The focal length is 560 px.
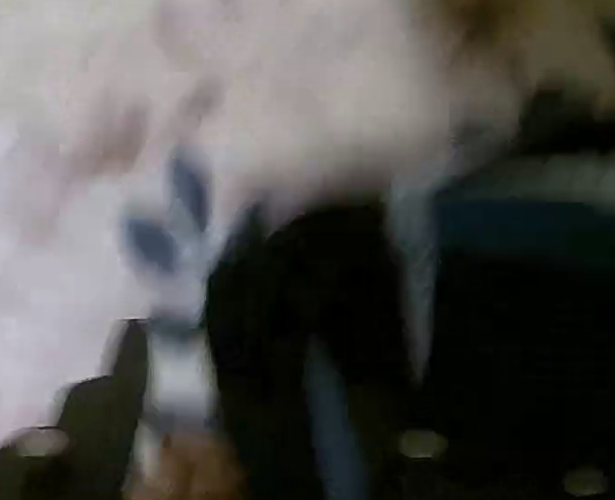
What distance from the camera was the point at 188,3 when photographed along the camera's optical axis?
17.4 cm

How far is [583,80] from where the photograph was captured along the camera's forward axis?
0.516 ft

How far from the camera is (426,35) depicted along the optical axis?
164mm

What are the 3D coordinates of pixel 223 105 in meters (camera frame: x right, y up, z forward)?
(-0.028, 0.048, 0.180)

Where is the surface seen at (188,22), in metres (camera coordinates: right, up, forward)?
(-0.040, 0.078, 0.176)

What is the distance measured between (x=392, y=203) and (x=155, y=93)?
90 mm

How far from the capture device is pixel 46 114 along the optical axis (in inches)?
7.60

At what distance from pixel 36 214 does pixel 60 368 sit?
6.7cm

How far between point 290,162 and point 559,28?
0.100 m

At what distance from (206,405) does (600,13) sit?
0.645ft

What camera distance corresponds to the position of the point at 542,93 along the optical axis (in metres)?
0.161

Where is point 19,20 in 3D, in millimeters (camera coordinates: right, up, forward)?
(-113, 91, 187)

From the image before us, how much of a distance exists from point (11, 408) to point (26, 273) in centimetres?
7.3

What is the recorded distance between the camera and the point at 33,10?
0.606 ft

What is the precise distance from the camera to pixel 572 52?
0.512 ft

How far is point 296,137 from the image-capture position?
17.8cm

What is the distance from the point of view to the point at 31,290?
0.211m

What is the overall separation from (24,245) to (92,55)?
0.272ft
